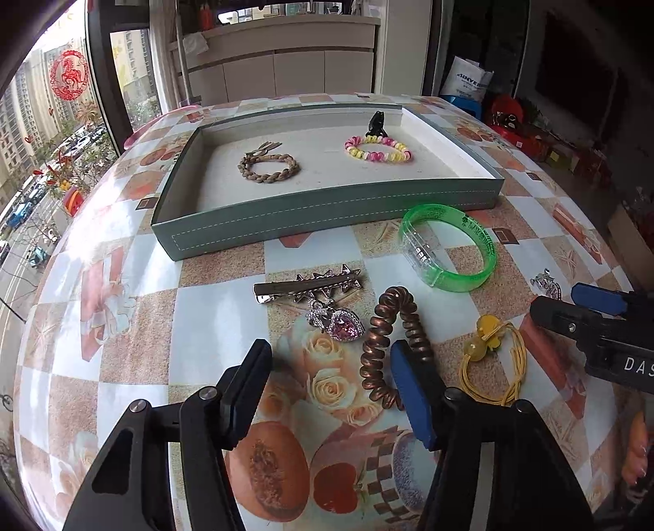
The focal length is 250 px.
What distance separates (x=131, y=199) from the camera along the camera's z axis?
0.681 ft

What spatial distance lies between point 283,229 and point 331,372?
0.10m

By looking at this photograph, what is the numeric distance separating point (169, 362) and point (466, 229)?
22.8 cm

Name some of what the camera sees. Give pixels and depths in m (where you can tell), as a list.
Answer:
- black clip [376, 124]: 0.257 m
- pink dish [139, 134]
- silver hair clip [306, 283]: 0.144 m
- green bangle [449, 248]
- pink heart brooch [339, 320]: 0.124 m
- brown braided bracelet [270, 167]

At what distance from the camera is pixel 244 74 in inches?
39.98

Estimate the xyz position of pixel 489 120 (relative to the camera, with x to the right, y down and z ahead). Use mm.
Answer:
(1180, -1176, 1314)

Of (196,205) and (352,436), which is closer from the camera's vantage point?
(352,436)

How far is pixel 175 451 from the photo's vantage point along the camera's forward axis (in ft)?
0.29

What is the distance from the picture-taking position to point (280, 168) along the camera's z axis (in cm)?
22.5

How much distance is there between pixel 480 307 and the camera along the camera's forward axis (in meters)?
0.14

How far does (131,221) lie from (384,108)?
0.35 metres

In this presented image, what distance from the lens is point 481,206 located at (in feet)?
0.65

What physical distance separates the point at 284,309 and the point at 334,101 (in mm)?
445

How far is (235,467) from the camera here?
0.09m

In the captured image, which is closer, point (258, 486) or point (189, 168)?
point (258, 486)

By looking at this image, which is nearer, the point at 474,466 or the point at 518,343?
the point at 474,466

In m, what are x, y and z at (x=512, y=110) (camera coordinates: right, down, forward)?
(1.402, -1.295, 1.220)

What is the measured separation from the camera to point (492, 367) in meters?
0.12
